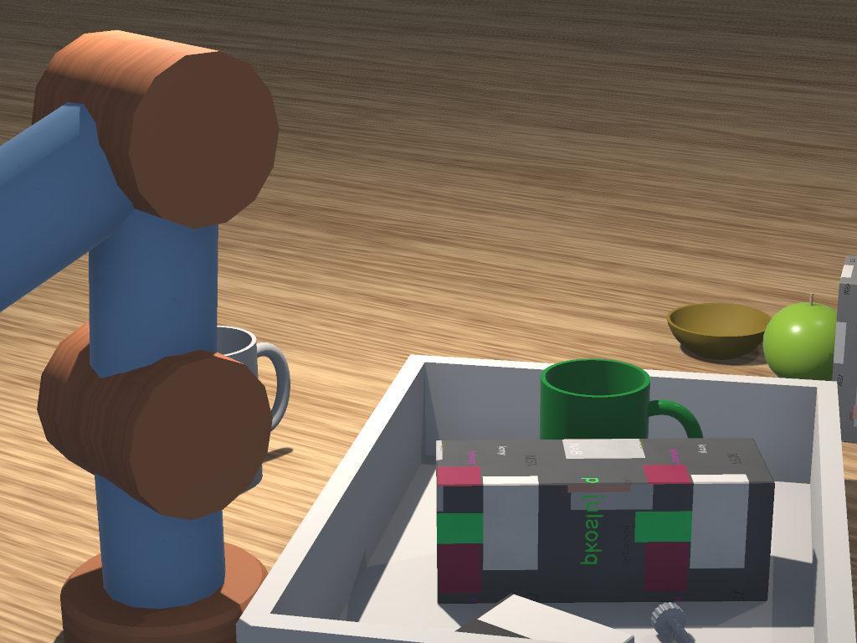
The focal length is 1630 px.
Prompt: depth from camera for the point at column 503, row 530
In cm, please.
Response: 95.8 cm

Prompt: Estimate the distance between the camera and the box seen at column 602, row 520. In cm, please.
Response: 95.6 cm

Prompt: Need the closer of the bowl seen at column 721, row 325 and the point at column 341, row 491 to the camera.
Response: the point at column 341, row 491

